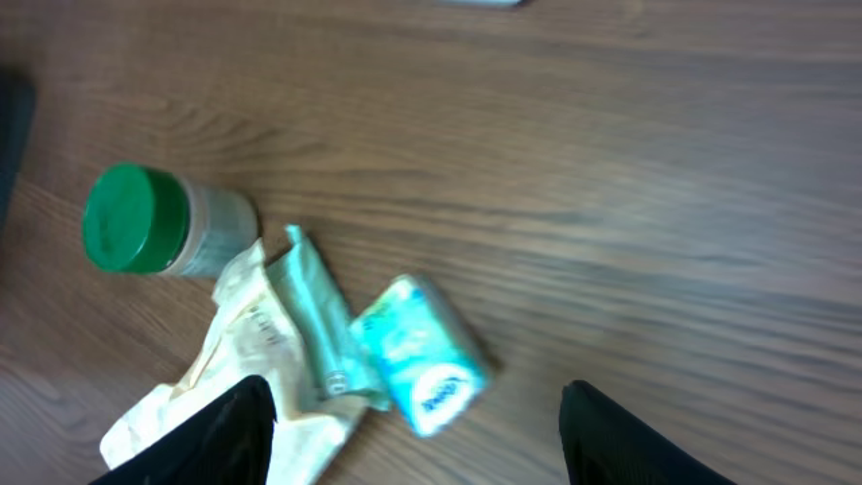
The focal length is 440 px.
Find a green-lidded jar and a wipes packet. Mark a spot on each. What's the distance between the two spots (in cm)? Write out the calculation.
Green-lidded jar: at (166, 227), depth ≈ 25.1 cm
Wipes packet: at (408, 330), depth ≈ 23.2 cm
Gap across the image ≈ 15.1 cm
Depth gap = 25.1 - 23.2 = 1.9 cm
Distance = √(gap across the image² + depth gap²) = √(15.1² + 1.9²) = 15.2 cm
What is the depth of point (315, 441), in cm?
21.3
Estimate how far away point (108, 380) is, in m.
0.371
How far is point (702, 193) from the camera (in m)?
0.210
